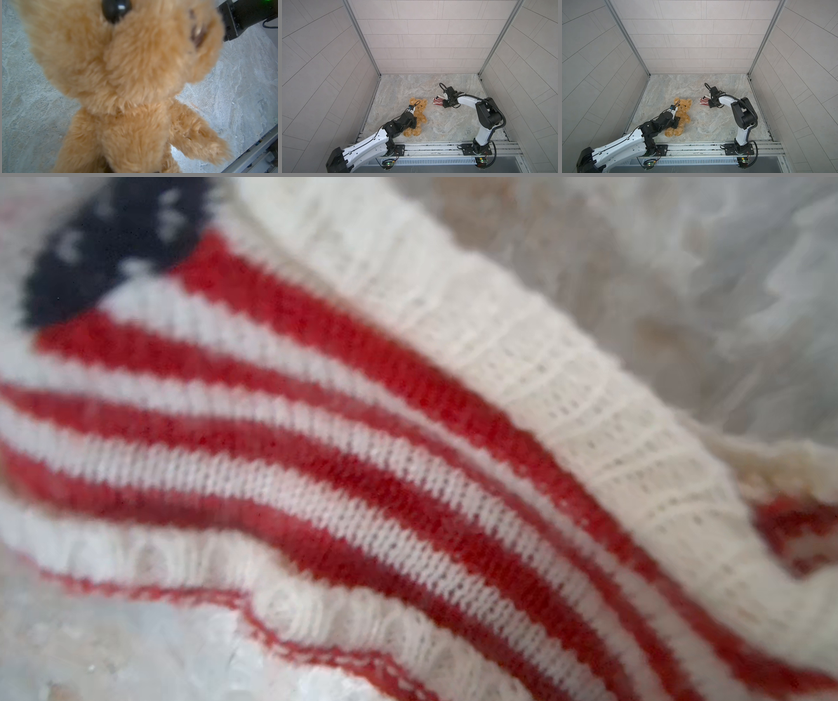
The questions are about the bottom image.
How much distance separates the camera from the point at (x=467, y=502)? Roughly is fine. I'd estimate 3 inches.
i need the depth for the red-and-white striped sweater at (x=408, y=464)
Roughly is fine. 3 inches.
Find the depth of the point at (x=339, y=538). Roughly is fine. It's about 4 inches away.
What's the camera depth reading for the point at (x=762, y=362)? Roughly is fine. The point at (x=762, y=362) sits about 3 inches away.
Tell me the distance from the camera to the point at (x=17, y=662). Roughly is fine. Depth: 5 inches.
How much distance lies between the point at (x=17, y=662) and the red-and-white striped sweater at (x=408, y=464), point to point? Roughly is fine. That's roughly 5 inches.
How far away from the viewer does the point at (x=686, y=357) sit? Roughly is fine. It's 3 inches away.
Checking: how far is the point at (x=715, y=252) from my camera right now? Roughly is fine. That's 3 inches.
